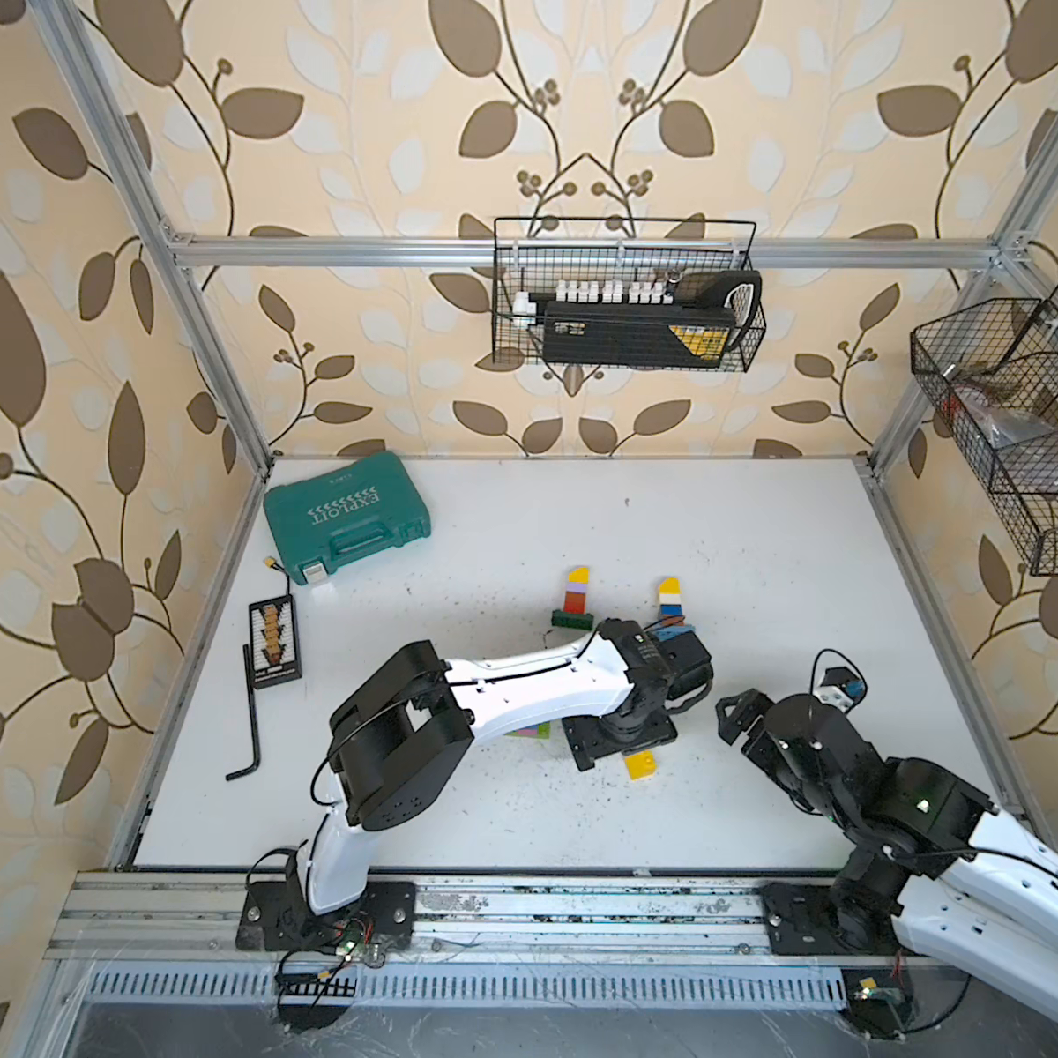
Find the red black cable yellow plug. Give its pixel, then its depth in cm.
(269, 561), 107.7 cm
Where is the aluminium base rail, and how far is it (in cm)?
(141, 939), 74.8 cm
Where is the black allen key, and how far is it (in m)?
(247, 652), 0.959 m
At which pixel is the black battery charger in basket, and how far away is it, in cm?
(700, 319), 82.8 cm
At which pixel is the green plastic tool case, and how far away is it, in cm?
(320, 522), 107.1 cm
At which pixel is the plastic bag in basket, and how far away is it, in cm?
(1002, 425), 74.2 cm
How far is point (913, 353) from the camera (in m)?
0.888
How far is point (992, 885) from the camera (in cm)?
49.5
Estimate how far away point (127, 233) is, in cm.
88.4
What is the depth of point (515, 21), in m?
0.741
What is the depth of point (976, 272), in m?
0.951
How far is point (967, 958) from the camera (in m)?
0.585
